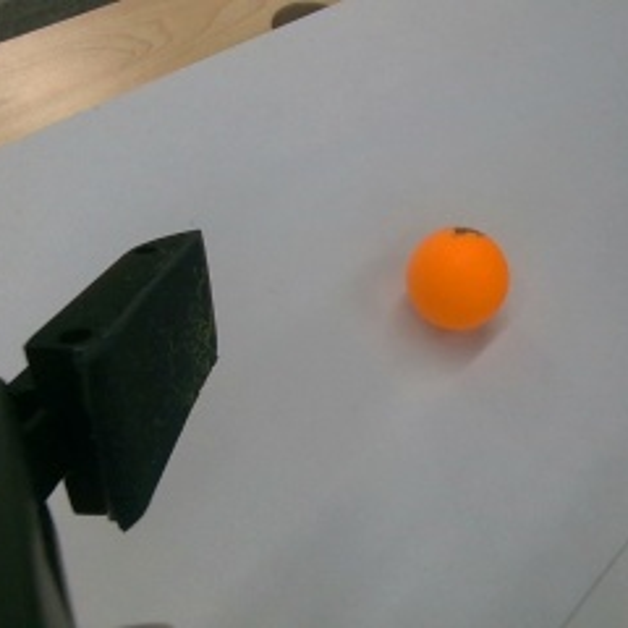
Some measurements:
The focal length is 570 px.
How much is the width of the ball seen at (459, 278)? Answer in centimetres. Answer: 3.9 cm
